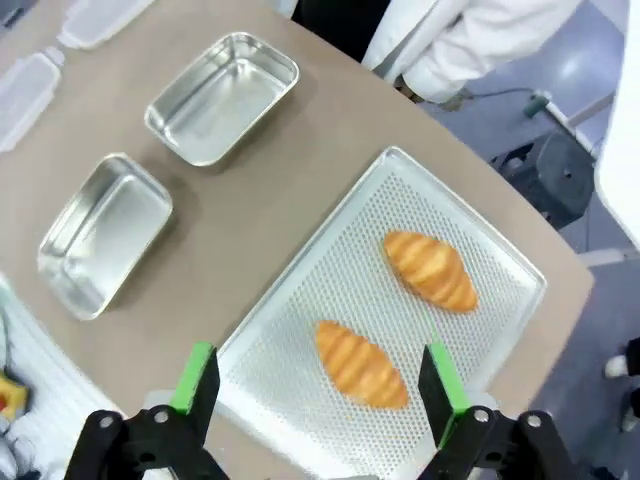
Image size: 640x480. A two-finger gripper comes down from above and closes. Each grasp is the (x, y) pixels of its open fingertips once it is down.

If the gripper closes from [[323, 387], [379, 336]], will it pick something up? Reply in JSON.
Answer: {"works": true}

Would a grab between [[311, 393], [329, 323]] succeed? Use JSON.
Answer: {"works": false, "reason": "slips"}

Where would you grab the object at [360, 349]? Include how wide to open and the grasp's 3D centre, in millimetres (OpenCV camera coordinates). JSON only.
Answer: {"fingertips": [[338, 400], [381, 339]], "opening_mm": 89, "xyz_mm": [46, 146, 411]}

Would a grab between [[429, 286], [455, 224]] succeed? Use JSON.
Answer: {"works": false, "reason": "finger_hits_object"}

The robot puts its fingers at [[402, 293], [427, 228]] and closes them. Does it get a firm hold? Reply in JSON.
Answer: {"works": true}

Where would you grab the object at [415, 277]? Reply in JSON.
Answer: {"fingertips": [[417, 303], [446, 240]]}

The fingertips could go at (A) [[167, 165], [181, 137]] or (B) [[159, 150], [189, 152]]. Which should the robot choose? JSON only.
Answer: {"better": "A", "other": "slips"}

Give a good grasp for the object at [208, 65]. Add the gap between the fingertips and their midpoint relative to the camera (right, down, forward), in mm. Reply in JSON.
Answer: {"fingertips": [[247, 115], [268, 149]], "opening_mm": 56, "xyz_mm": [-79, -143, 432]}

